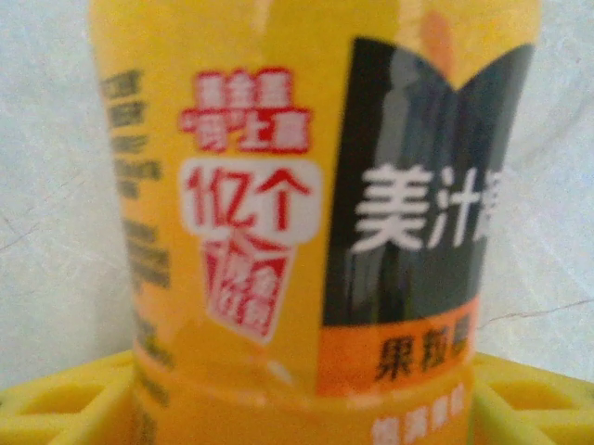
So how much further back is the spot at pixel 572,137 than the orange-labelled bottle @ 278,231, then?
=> roughly 2.4in
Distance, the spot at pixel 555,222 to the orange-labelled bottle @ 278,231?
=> roughly 3.9in
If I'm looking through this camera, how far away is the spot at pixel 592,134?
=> roughly 4.1in
